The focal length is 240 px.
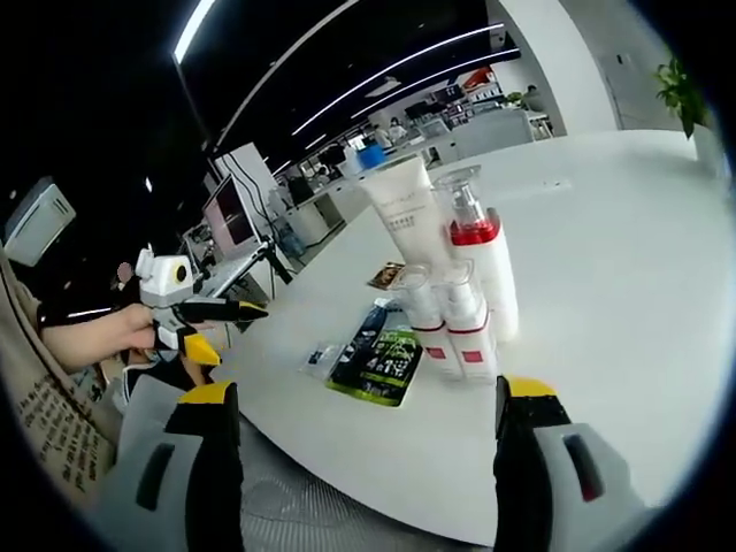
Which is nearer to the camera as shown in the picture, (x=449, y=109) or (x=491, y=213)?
(x=491, y=213)

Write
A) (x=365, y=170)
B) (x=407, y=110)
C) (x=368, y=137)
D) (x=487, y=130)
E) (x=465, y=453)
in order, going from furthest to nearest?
(x=368, y=137), (x=407, y=110), (x=365, y=170), (x=487, y=130), (x=465, y=453)

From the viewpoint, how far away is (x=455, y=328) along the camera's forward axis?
6.05 inches

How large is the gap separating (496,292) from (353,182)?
281.9 centimetres

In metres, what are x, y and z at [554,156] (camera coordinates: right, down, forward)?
(0.566, -0.354, 0.496)

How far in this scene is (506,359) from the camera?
0.621 ft

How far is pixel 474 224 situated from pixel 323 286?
0.42 metres

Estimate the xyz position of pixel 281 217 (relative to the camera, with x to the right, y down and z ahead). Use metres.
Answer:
(-1.274, -0.847, 3.389)

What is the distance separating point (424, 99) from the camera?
11.860ft

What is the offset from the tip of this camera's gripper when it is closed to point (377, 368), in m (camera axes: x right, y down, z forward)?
(0.001, 0.051, 0.133)

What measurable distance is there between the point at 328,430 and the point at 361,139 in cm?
500.6

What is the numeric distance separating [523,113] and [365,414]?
123.9 cm

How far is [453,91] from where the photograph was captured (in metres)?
3.29

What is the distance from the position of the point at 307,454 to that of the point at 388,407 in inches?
4.08

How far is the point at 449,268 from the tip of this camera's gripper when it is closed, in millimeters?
78

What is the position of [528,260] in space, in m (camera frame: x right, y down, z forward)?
(0.218, -0.019, 0.273)

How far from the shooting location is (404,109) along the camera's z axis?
3.88 m

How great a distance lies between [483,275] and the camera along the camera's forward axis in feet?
0.55

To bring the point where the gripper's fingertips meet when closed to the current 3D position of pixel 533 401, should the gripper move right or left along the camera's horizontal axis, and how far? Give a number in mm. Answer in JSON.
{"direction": "right", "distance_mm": 52}

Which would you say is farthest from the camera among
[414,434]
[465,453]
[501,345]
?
[501,345]

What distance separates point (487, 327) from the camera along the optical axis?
14.9cm

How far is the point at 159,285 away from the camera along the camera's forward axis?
0.22m

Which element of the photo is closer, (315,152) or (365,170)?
(365,170)

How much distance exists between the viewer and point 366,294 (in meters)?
0.42

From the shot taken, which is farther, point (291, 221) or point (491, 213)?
point (291, 221)

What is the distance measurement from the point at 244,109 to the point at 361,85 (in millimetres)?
2069

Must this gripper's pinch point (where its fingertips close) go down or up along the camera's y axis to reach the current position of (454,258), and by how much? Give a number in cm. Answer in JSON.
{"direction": "up", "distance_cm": 6.8}
